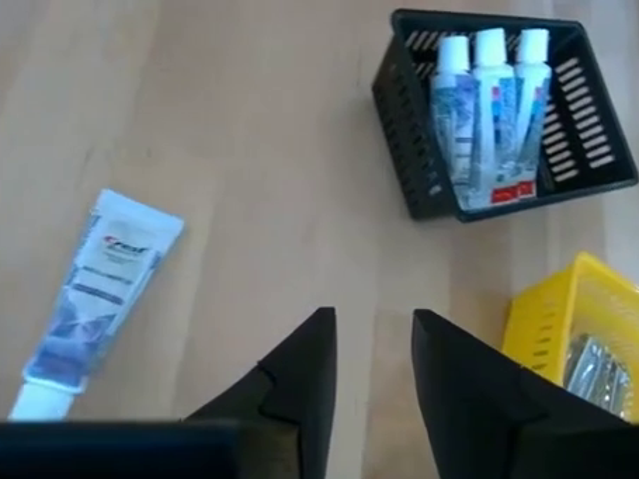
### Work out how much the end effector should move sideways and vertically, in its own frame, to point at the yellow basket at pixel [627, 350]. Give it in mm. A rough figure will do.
It's 179 mm to the right and 109 mm down in the gripper's frame.

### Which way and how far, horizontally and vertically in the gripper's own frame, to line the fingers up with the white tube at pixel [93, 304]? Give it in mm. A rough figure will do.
Aligning the claw with the white tube at pixel [93, 304] in the gripper's own frame takes 103 mm to the left and 24 mm down.

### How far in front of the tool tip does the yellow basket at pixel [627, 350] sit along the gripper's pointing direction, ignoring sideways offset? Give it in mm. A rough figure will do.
Roughly 158 mm.

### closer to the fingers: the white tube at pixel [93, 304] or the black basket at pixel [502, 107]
That would be the white tube.

